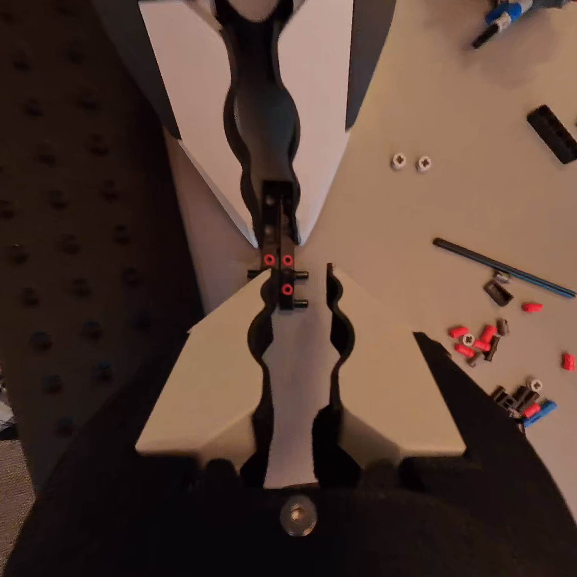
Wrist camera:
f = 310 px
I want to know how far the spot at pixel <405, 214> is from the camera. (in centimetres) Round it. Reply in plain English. In camera coordinates, the spot at pixel <405, 214> has a depth of 18 cm.
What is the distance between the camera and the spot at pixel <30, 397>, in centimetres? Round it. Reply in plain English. The spot at pixel <30, 397> is at a depth of 16 cm.
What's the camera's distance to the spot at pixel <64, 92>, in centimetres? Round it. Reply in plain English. The spot at pixel <64, 92> appears at a camera distance of 16 cm.
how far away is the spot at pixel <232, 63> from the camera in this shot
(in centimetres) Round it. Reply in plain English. The range from the camera to the spot at pixel <232, 63> is 11 cm.
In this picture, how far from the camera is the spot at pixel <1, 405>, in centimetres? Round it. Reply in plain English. The distance between the camera and the spot at pixel <1, 405> comes out to 27 cm.
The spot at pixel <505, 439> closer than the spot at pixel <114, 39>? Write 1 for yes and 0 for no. 1
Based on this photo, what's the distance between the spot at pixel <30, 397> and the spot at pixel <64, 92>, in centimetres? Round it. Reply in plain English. The real-world distance between the spot at pixel <30, 397> and the spot at pixel <64, 92> is approximately 15 cm.
